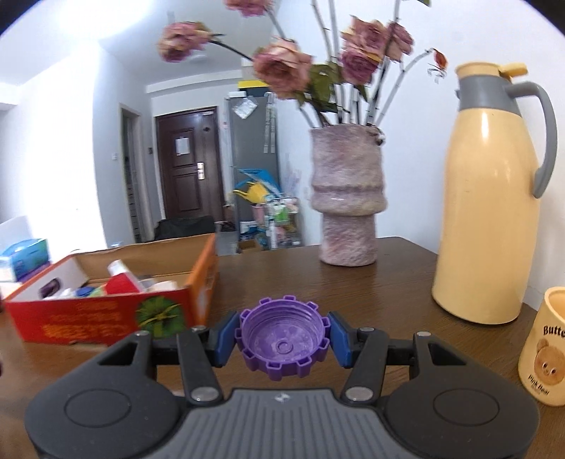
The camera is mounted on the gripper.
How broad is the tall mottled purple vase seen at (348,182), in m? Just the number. 0.124
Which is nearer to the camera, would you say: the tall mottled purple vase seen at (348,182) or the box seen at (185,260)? tall mottled purple vase
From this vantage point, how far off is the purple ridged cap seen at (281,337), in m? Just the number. 0.135
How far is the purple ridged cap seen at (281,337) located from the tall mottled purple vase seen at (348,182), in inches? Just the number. 12.5
